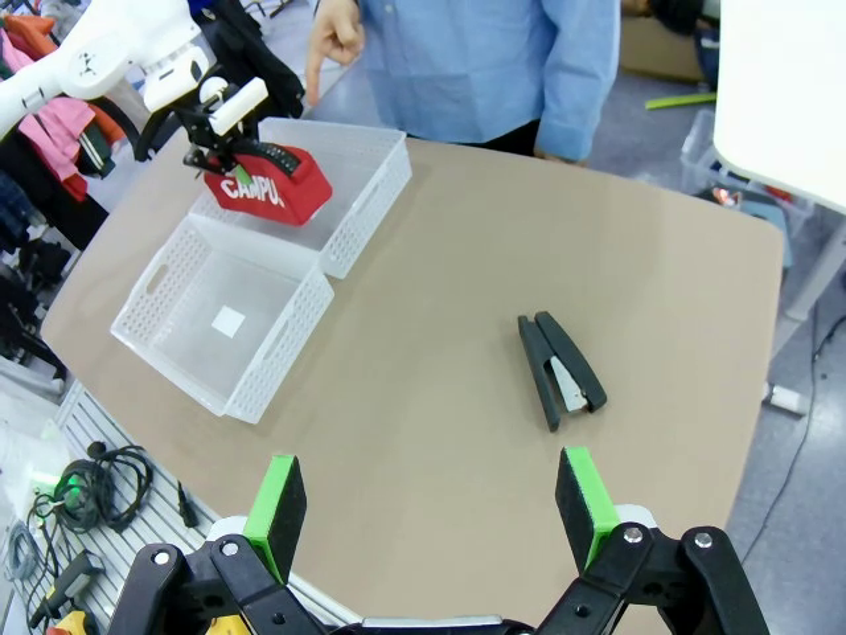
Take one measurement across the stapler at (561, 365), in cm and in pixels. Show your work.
True size ≈ 5.3 cm
Opposite edges: (533, 374), (584, 359)
Apparent size = √((584 − 533)² + (374 − 359)²) = 53 px
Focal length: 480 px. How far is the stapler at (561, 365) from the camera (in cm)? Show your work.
Depth = focal length × true size ÷ apparent size = 480 × 5.3 ÷ 53 = 48.0 cm
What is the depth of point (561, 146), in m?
0.639
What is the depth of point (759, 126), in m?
0.566
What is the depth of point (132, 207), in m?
0.879
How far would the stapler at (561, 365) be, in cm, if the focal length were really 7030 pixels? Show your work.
Depth = focal length × true size ÷ apparent size = 7030 × 5.3 ÷ 53 = 703.0 cm
